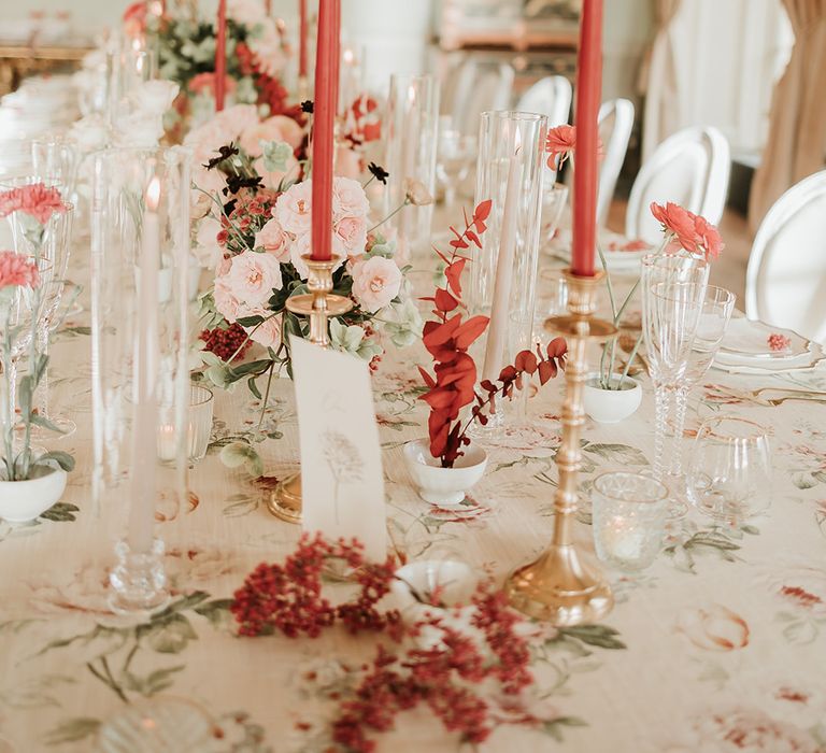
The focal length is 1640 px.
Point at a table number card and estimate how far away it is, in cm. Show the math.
Pixel: (338, 446)
Opposite edges: (321, 347), (368, 556)
Size in pixels = √((368 − 321)² + (556 − 347)²) = 214 px
Real size ≈ 16.1 cm
Depth = focal length × real size / size in pixels = 1640 × 16.1 / 214 = 123.4 cm
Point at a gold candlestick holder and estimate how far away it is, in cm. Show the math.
Pixel: (563, 559)
Opposite edges: (556, 624), (582, 279)
Size in pixels = √((582 − 556)² + (624 − 279)²) = 346 px
Real size ≈ 25.6 cm
Depth = focal length × real size / size in pixels = 1640 × 25.6 / 346 = 121.3 cm
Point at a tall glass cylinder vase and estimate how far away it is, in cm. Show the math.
Pixel: (140, 354)
Opposite edges: (140, 151), (140, 609)
Size in pixels = 609 − 151 = 458 px
Real size ≈ 33.4 cm
Depth = focal length × real size / size in pixels = 1640 × 33.4 / 458 = 119.6 cm
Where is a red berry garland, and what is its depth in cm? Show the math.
Pixel: (389, 670)
Opposite edges: (245, 582), (533, 720)
Size in pixels = √((533 − 245)² + (720 − 582)²) = 319 px
Real size ≈ 22.0 cm
Depth = focal length × real size / size in pixels = 1640 × 22.0 / 319 = 113.1 cm
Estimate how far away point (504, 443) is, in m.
1.548
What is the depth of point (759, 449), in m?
1.370
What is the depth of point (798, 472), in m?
1.507
